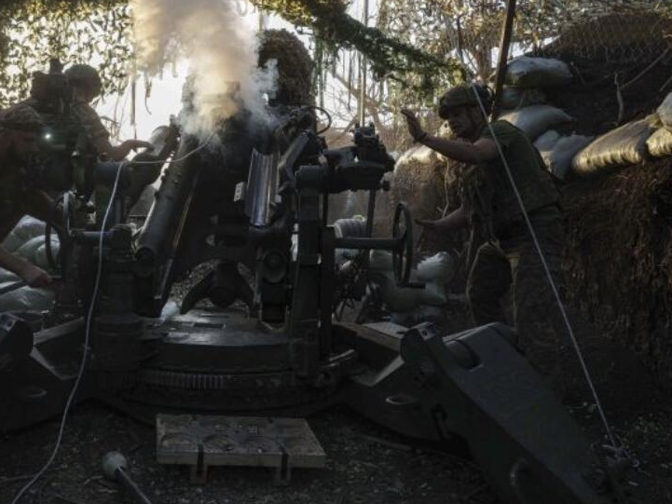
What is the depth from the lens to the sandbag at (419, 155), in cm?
821.1
